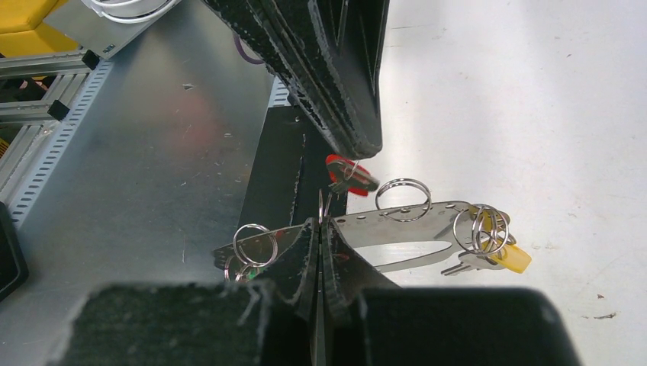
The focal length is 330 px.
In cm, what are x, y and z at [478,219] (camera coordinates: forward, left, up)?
(15.9, -7.5, -1.6)

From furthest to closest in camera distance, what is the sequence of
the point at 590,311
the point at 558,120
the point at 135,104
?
the point at 135,104 > the point at 558,120 > the point at 590,311

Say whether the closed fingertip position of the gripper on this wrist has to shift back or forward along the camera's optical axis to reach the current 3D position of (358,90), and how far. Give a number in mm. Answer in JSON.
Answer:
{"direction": "back", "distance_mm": 30}

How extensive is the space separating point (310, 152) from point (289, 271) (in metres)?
0.339

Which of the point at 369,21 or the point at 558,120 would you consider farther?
the point at 558,120

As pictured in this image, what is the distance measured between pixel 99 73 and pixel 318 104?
664mm

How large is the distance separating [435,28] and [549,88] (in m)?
0.182

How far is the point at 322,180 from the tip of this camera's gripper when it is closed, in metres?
0.247

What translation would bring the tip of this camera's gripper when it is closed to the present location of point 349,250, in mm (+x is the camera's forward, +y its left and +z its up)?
(-47, -9, -2)

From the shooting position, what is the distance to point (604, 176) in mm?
335

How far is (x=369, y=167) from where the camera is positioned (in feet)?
1.283

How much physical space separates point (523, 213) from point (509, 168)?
0.054 meters

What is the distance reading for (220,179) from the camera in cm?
42.7

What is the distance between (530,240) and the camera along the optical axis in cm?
31.9

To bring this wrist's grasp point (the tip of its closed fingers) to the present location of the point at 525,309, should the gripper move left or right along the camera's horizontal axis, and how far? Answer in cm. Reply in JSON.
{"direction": "right", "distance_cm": 2.1}

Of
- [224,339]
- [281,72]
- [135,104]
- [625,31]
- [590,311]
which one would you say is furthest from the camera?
[135,104]

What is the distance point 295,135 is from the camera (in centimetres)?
43.8

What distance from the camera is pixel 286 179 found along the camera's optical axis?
1.331 feet

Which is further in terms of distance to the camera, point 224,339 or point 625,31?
point 625,31

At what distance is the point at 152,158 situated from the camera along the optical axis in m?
0.470

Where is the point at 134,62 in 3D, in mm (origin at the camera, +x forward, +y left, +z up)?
(595, 345, 224)

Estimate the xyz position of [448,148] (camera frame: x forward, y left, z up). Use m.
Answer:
(0.386, -0.146, 0.044)

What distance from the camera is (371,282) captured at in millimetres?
77

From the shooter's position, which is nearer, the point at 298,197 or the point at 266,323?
the point at 266,323

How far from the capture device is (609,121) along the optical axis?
36.3cm

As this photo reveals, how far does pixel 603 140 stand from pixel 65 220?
67.1cm

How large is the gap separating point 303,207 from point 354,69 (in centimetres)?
27.4
